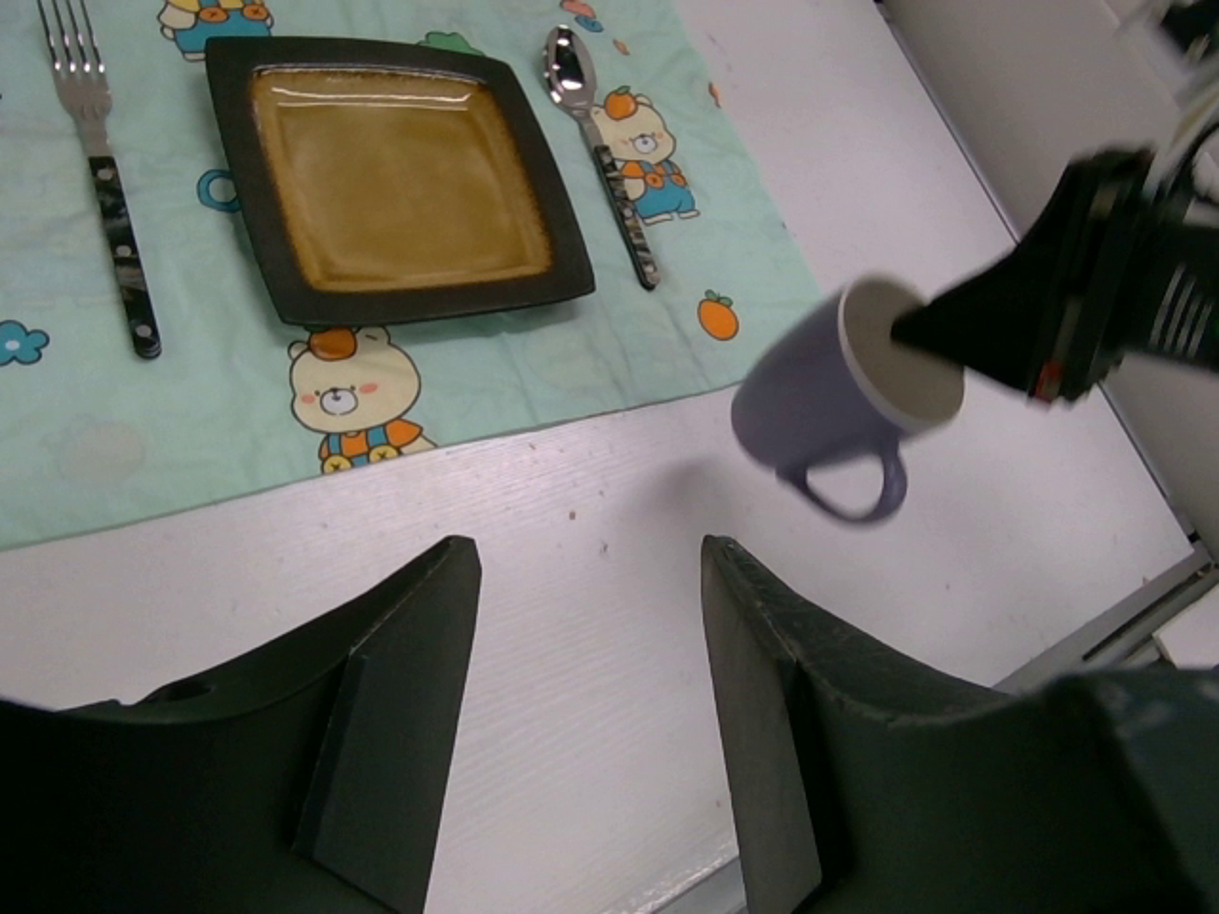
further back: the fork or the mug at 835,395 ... The fork
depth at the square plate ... 18.1 inches
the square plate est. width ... 7.8 inches
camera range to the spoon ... 21.3 inches
